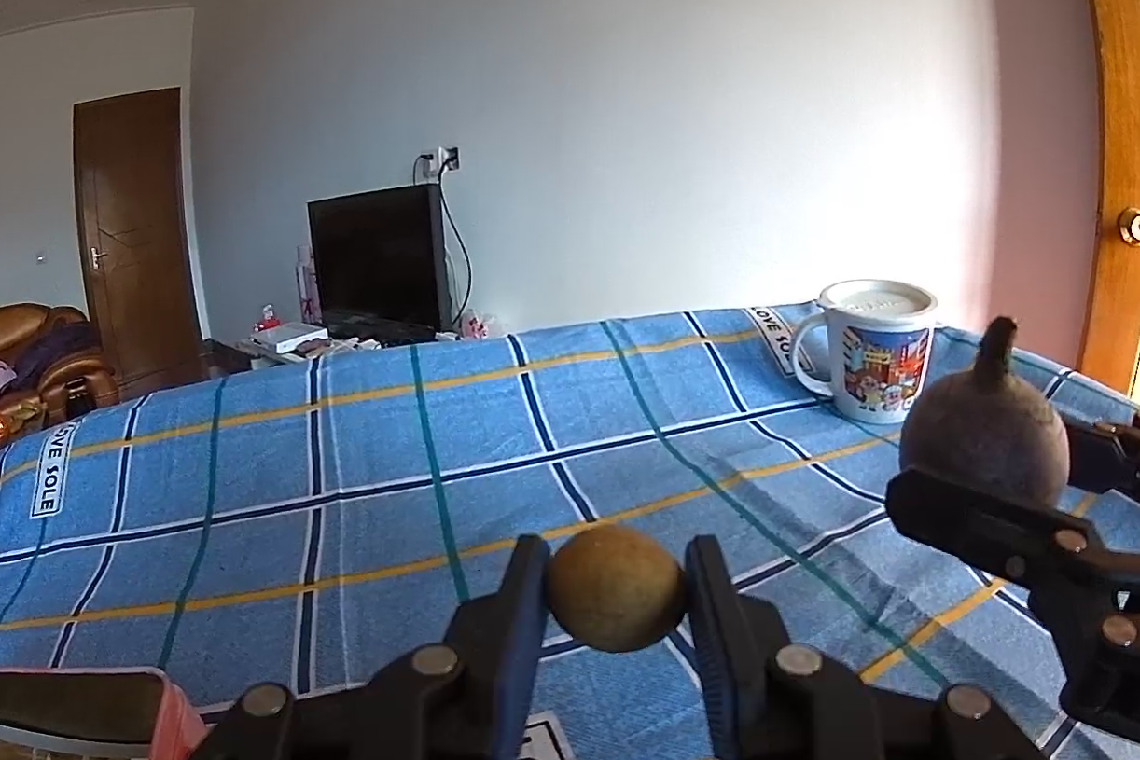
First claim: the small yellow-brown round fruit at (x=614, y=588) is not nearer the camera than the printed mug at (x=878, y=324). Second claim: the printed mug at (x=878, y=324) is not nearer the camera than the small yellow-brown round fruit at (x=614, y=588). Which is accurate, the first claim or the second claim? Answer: the second claim
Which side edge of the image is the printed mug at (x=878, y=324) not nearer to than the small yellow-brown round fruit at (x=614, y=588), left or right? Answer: left
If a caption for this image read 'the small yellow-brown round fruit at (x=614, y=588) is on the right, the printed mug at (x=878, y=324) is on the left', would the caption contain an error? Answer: yes
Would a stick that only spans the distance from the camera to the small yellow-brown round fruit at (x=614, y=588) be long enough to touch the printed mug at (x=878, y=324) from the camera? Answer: no
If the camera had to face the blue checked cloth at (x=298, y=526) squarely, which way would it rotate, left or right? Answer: left
